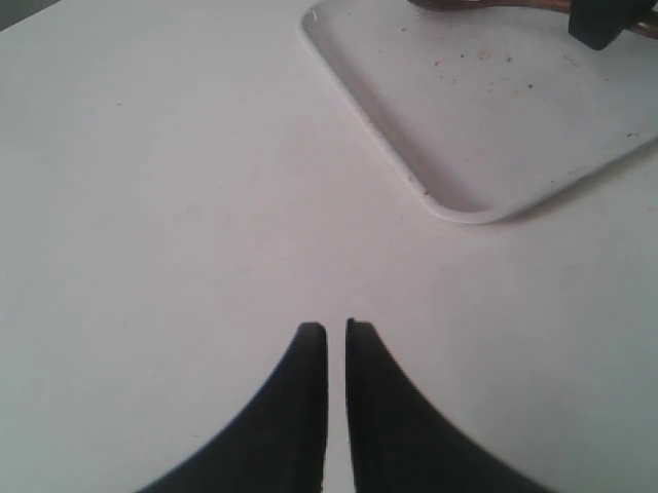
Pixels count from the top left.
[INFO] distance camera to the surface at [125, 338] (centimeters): 32.7
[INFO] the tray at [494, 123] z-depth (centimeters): 36.2
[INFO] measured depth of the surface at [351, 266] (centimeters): 32.0
